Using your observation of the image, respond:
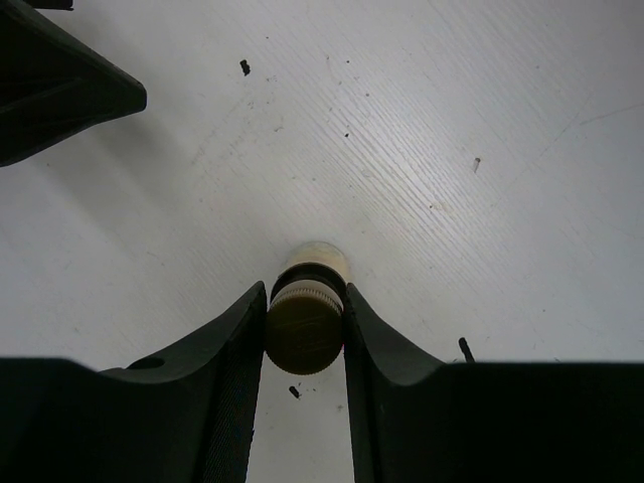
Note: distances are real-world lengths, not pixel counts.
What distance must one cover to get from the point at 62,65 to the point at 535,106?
0.897 ft

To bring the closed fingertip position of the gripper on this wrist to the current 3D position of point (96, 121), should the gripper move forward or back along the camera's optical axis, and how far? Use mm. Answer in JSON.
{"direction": "forward", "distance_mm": 31}

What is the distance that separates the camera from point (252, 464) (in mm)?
72

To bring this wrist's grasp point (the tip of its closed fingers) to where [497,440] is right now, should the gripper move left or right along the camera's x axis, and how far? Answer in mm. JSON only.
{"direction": "right", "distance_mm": 20}

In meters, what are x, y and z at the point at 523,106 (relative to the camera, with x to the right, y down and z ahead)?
(0.137, -0.096, 0.266)

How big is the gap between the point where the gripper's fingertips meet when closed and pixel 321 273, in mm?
12

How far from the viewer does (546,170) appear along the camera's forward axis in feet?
0.882

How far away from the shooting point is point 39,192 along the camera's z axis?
0.288 m

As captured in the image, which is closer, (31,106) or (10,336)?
(31,106)

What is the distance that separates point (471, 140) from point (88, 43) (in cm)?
28.0

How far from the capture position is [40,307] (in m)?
0.295

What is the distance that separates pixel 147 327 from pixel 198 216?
0.092m

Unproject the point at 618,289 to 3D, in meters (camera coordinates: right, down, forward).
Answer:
(0.207, 0.029, 0.272)

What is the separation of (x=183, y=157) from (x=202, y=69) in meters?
0.063

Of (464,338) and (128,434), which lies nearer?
(128,434)

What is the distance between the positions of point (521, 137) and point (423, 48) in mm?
91

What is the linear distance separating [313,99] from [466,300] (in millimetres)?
177

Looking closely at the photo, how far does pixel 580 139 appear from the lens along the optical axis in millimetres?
266

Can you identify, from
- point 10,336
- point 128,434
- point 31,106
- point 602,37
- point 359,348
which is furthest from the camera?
point 10,336

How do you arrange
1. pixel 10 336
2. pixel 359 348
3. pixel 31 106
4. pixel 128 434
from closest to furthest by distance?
pixel 128 434
pixel 359 348
pixel 31 106
pixel 10 336

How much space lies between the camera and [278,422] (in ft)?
0.291

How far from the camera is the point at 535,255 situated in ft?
0.897

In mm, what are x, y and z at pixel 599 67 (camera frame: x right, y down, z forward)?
(186, -121, 262)

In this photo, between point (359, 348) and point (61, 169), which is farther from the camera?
point (61, 169)

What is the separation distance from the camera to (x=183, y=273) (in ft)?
0.943

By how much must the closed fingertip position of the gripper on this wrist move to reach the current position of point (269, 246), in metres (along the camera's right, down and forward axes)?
(-0.032, -0.018, 0.133)

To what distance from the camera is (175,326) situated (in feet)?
0.954
